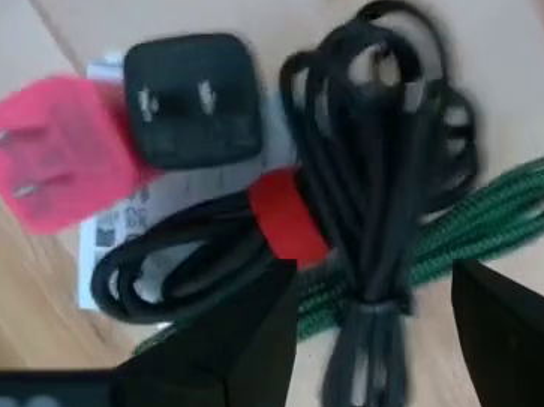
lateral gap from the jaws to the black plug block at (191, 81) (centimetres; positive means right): -4.5
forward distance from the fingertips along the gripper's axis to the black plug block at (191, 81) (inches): 0.8
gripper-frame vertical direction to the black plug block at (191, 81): up
